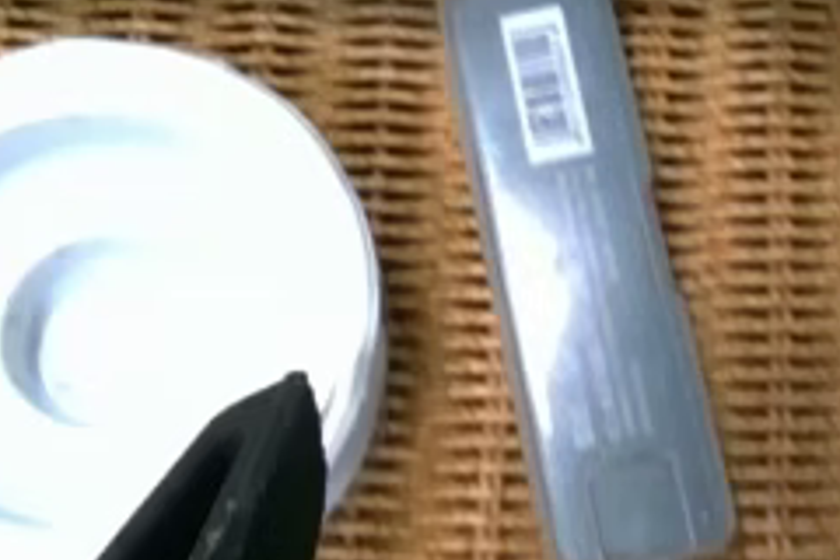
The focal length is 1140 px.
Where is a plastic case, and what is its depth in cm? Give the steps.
Position in the image: (586, 285)
Edge pixels: (500, 346), (684, 304)
Size in pixels = sqrt((684 - 500)^2 + (346 - 304)^2) = 189 px
True size ≈ 3.6 cm
Distance = focal length * true size / size in pixels = 1140 * 3.6 / 189 = 21.7 cm
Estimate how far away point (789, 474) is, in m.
0.226
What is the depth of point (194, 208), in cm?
20.5
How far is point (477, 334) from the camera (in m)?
0.233
